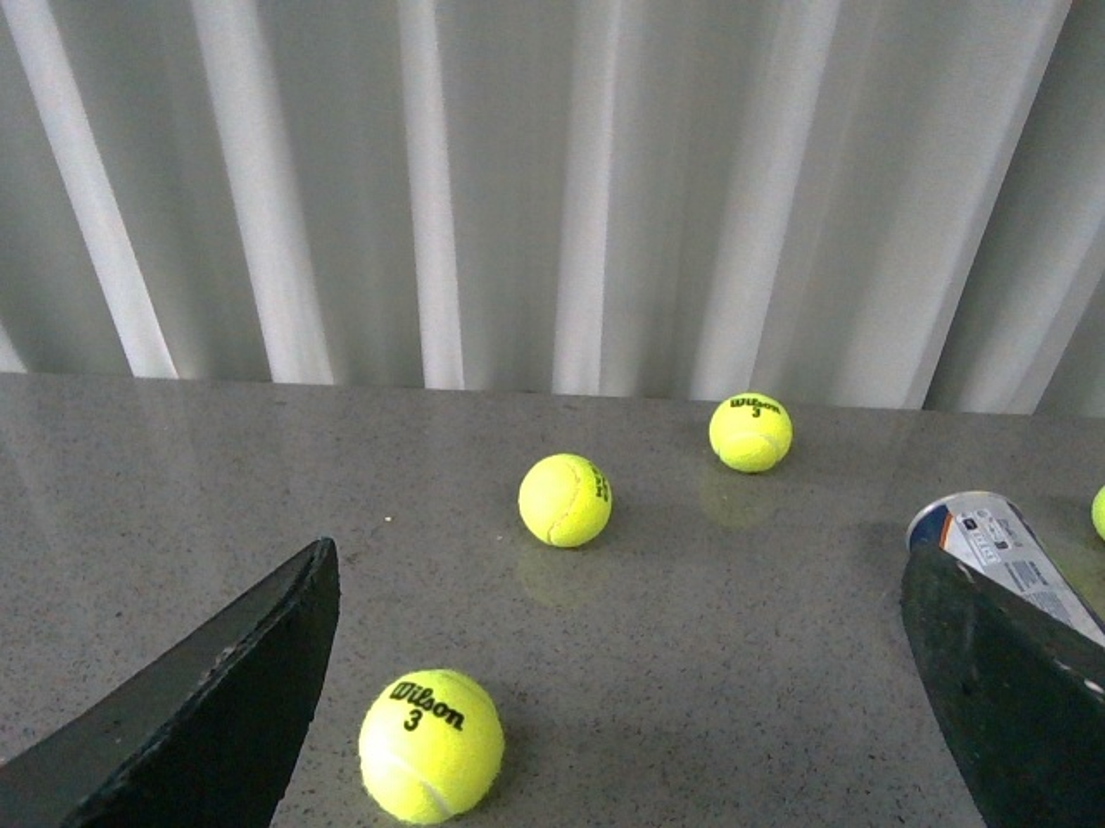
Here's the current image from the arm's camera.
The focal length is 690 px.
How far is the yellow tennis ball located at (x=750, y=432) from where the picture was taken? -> 57.6 cm.
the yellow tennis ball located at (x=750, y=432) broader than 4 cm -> Yes.
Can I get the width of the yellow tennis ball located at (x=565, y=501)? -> 6.5 cm.
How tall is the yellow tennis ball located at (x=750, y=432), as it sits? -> 5.6 cm.
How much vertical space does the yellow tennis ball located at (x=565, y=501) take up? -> 6.5 cm.
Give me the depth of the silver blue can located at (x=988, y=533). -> 39.7 cm.
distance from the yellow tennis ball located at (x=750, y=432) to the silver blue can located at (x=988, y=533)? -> 20.8 cm.
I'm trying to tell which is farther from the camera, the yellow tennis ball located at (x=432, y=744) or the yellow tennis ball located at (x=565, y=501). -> The yellow tennis ball located at (x=565, y=501).
